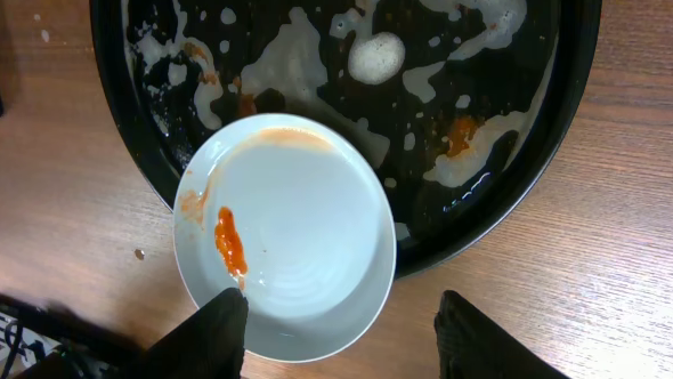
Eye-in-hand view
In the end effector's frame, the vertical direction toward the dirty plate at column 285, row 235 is down.
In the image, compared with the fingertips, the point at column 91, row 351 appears lower.
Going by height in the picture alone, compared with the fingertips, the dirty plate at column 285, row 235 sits higher.
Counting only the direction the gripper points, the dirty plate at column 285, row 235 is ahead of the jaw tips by 18 centimeters.
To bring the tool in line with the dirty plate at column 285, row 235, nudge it left.
